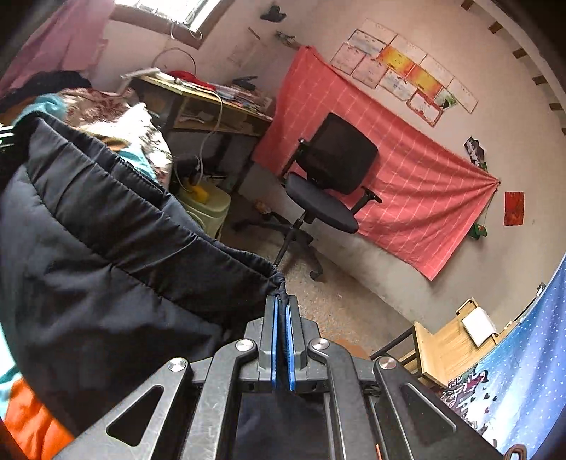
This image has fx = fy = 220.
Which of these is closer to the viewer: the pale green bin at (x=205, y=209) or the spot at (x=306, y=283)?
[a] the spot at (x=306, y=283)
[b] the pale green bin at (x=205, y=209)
[b]
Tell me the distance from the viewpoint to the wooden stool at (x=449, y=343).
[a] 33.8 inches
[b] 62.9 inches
[a]
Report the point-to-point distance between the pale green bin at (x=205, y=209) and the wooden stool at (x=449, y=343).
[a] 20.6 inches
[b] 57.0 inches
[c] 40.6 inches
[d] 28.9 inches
[b]
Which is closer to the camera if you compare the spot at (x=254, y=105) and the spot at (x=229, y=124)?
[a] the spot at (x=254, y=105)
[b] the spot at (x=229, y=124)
[b]
